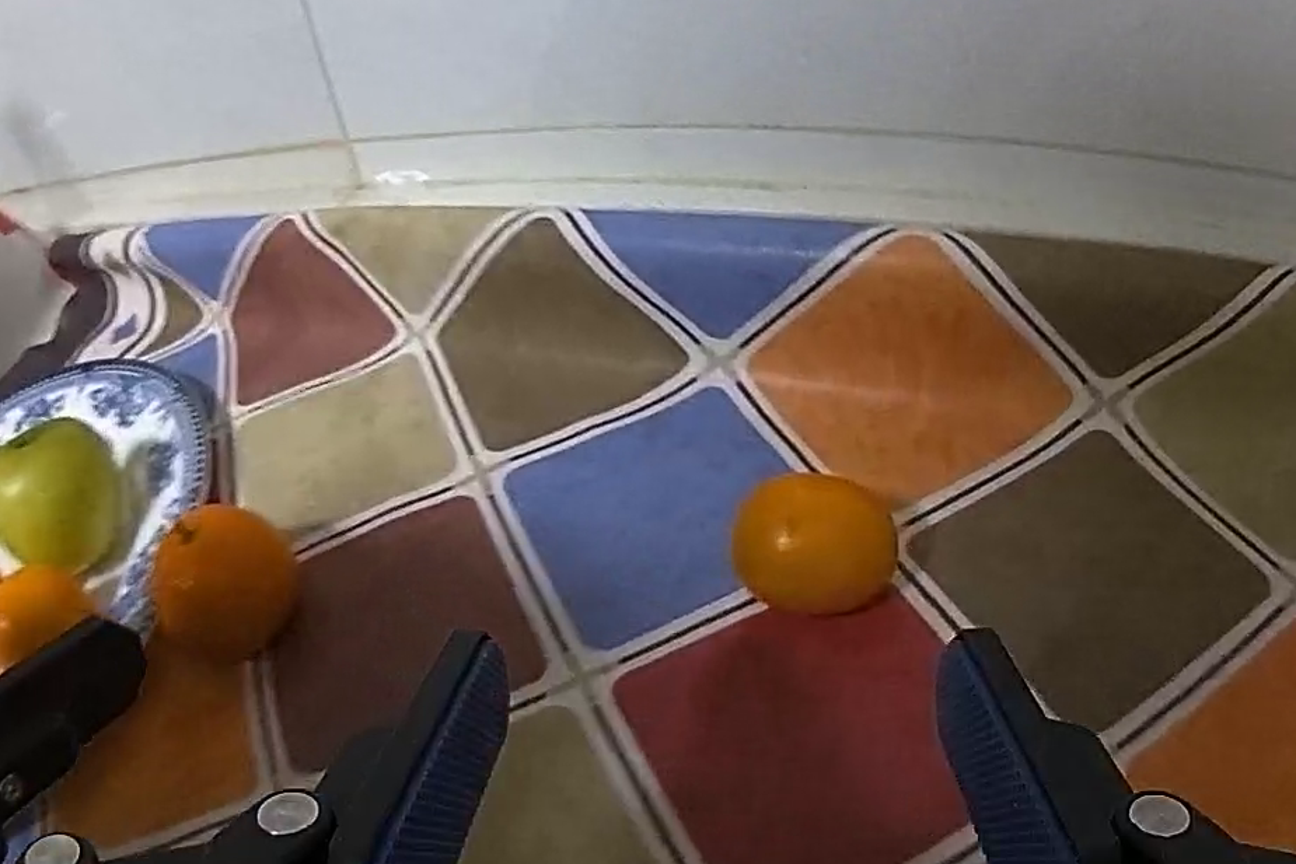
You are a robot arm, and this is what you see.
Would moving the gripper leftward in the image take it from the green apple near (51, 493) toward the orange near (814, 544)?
no
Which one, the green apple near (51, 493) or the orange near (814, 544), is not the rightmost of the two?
the green apple
